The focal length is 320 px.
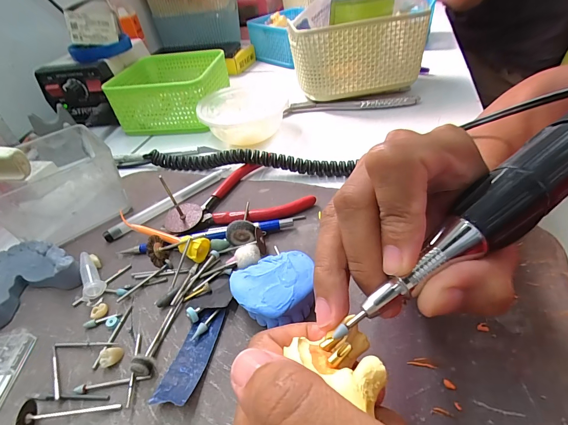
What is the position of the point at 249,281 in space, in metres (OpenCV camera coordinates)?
(-0.021, 0.043, 0.199)

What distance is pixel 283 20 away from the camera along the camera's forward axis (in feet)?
1.812

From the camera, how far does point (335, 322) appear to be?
0.413ft

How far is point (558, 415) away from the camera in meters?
0.148

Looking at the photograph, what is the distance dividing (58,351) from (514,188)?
26.0 centimetres

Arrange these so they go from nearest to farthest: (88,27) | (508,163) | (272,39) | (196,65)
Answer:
(508,163), (88,27), (196,65), (272,39)

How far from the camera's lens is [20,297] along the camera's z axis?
234 mm

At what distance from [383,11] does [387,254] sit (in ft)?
1.252

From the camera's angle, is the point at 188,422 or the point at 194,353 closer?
the point at 188,422

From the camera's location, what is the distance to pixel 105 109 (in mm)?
428

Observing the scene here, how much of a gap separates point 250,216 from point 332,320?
0.154 metres

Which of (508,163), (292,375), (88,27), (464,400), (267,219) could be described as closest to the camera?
(292,375)

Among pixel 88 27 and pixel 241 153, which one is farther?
pixel 88 27

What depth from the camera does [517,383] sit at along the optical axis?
0.525 ft

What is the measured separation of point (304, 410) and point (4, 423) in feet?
0.625

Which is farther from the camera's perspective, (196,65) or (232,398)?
(196,65)

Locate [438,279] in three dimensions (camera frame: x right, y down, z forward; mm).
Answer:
(56, 25, 116)

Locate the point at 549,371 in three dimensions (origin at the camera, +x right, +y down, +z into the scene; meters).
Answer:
(0.135, 0.081, 0.162)

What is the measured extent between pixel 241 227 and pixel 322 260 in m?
0.110

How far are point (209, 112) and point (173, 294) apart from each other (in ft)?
0.715

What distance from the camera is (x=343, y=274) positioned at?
5.26 inches

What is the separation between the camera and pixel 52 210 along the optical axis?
11.99 inches

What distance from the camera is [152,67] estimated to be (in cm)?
47.0
